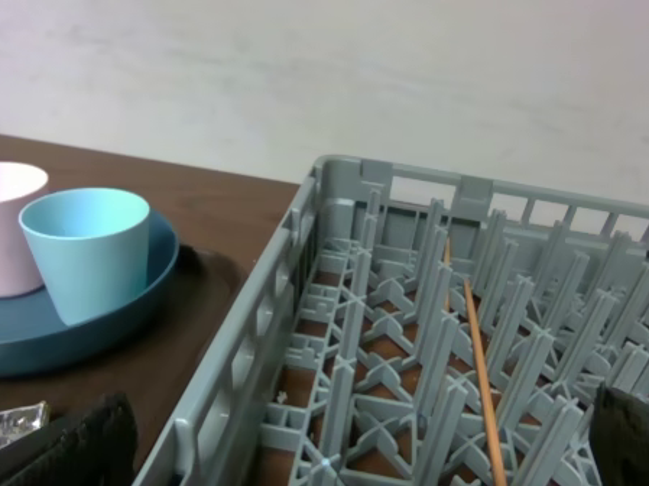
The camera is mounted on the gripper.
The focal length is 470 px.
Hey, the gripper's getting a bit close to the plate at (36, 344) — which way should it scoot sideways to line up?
left

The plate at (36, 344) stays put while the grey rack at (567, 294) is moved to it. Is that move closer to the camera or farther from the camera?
closer

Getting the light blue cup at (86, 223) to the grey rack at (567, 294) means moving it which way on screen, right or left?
right

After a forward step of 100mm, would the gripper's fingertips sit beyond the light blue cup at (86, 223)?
no

